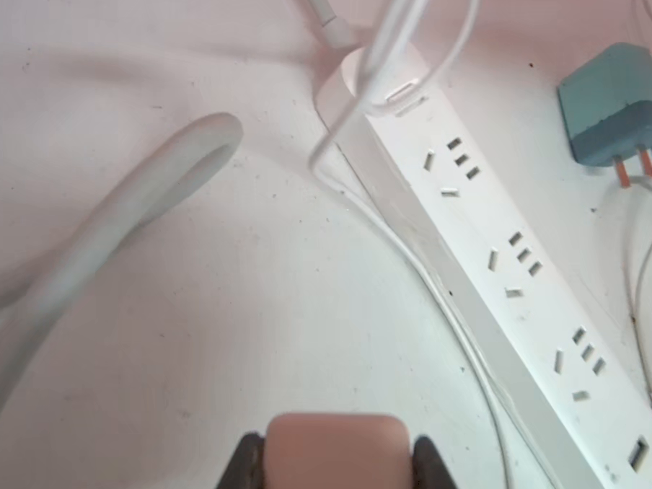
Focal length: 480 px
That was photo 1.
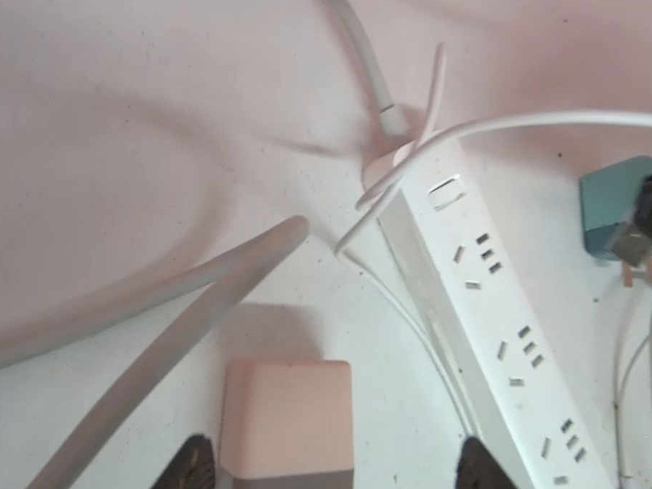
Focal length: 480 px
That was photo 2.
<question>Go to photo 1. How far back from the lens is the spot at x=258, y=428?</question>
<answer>156 millimetres</answer>
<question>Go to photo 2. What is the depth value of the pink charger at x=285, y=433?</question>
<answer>160 millimetres</answer>
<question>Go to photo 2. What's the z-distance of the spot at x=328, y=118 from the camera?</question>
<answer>211 millimetres</answer>
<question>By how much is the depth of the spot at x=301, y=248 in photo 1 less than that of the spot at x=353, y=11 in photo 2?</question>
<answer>50 millimetres</answer>
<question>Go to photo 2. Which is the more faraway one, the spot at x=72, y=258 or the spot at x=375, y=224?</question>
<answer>the spot at x=375, y=224</answer>
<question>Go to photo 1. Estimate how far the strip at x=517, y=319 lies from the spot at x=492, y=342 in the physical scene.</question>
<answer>13 millimetres</answer>
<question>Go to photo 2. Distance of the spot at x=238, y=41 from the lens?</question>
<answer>197 millimetres</answer>
